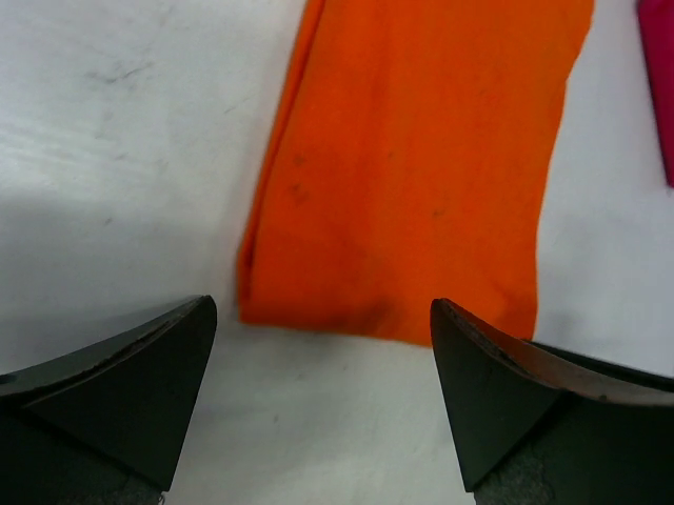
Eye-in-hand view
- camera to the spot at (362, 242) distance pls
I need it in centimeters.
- 18.3 cm.
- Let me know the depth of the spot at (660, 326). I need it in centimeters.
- 50.3 cm.
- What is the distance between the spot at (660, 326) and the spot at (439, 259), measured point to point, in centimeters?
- 45.8 cm.
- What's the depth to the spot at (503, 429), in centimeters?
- 8.4 cm.
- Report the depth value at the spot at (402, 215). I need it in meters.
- 0.196 m.
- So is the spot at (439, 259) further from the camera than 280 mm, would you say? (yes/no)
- No.
